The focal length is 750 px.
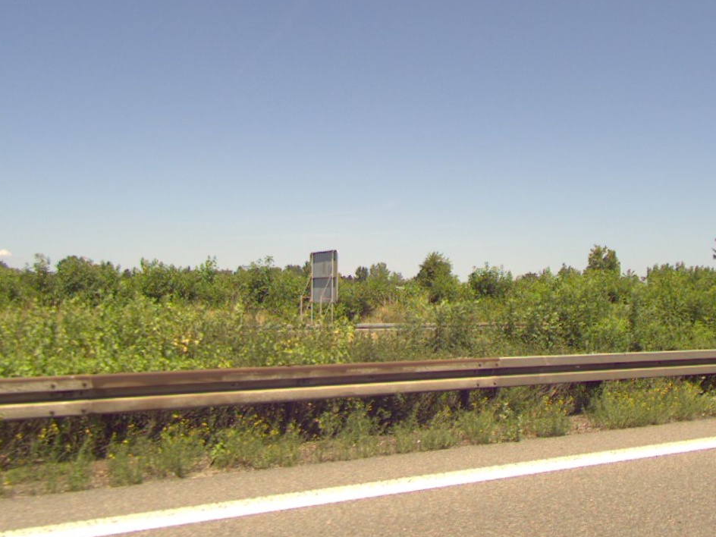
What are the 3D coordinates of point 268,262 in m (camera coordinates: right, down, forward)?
(-4.40, -0.32, 37.01)

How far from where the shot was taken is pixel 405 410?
7290 mm

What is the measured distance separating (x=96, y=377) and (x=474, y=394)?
3.90 metres

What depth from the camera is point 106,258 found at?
115ft

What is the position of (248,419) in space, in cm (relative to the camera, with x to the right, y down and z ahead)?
(-97, 129, 667)

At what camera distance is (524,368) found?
7.88 m

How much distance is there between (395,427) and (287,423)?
985 mm

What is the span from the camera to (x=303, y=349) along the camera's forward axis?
675 cm

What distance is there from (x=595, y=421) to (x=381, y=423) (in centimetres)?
230

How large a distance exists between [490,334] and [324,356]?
10.7ft

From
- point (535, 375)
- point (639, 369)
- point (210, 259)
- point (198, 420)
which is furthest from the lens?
point (210, 259)

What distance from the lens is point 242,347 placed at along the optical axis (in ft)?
23.9

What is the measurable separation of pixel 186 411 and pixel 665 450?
4204 mm

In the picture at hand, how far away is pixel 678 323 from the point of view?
10.2 m

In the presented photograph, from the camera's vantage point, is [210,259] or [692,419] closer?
[692,419]

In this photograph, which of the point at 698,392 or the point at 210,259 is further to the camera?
the point at 210,259

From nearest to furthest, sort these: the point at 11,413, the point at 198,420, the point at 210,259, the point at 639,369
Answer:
the point at 11,413
the point at 198,420
the point at 639,369
the point at 210,259

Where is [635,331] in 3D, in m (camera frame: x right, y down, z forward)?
(3.58, 0.79, 9.57)

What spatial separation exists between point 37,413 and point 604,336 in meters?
7.02

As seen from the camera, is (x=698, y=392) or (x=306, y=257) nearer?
(x=698, y=392)

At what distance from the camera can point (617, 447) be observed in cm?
656

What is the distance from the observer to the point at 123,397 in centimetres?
584

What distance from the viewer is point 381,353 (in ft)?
23.3
